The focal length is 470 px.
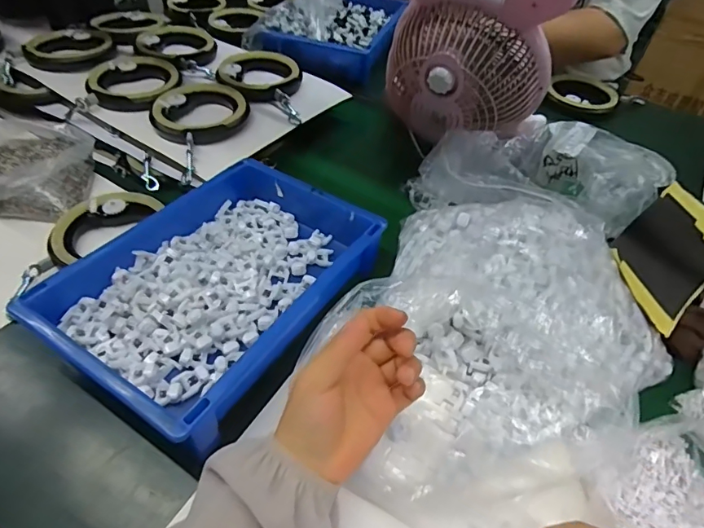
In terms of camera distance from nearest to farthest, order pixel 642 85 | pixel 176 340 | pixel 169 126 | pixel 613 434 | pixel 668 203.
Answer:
pixel 613 434, pixel 176 340, pixel 668 203, pixel 169 126, pixel 642 85

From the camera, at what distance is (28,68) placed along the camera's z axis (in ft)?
2.358

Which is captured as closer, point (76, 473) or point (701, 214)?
point (76, 473)

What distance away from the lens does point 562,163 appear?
0.619 m

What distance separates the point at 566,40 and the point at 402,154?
34.2 centimetres

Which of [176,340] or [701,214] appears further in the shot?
[701,214]

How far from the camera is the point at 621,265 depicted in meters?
0.456

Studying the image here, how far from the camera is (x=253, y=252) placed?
1.685 feet

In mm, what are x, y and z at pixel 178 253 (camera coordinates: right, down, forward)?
(-185, -11, 501)

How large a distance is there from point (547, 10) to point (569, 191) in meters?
0.220

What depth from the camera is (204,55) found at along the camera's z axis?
78.0cm

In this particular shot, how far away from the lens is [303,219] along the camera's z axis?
22.72 inches

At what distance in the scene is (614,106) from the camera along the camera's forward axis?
0.834 meters

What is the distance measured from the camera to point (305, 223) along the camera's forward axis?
0.576 m

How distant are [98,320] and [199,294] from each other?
9.1 centimetres

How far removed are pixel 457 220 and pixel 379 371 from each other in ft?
0.680

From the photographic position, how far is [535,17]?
53.9cm

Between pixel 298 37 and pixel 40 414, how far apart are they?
2.255 ft

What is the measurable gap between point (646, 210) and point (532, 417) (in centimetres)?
28.4

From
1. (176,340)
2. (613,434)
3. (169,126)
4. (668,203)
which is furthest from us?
(169,126)

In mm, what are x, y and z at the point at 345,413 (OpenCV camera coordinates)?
(-4, 105, 330)

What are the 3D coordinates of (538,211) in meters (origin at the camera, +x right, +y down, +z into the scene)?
(0.191, -0.054, 0.485)
